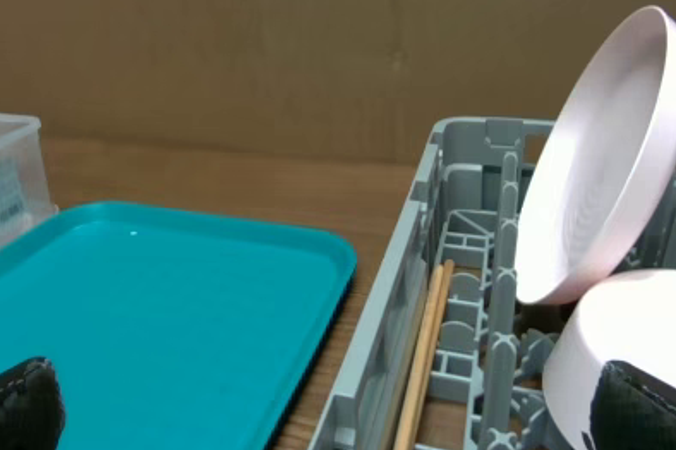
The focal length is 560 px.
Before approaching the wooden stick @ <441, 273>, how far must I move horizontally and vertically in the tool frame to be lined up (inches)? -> Shift 3.2 in to the right and 6.0 in down.
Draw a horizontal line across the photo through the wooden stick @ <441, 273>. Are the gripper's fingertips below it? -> Yes.
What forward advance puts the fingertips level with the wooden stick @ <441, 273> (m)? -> Around 0.264 m to go.
